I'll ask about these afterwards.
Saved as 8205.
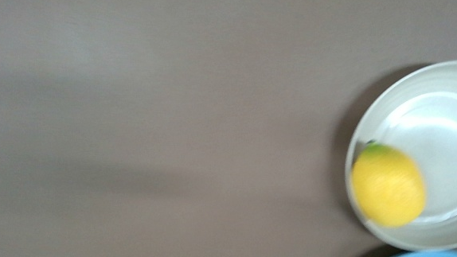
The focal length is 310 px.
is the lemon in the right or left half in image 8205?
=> Right
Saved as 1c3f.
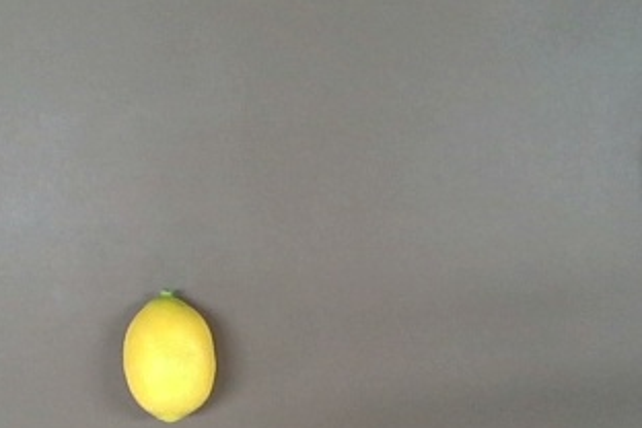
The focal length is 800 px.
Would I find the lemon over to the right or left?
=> Left
